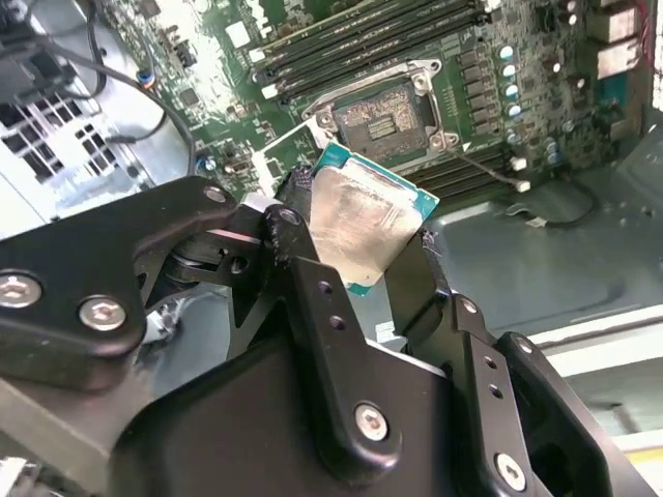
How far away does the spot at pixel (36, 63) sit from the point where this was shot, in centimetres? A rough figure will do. 22
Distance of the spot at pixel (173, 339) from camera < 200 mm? no
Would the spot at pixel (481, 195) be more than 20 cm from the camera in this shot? yes
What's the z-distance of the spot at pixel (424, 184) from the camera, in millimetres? 327
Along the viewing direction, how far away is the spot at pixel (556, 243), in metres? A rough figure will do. 0.28
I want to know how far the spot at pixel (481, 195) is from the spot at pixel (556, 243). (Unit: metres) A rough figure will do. 0.07
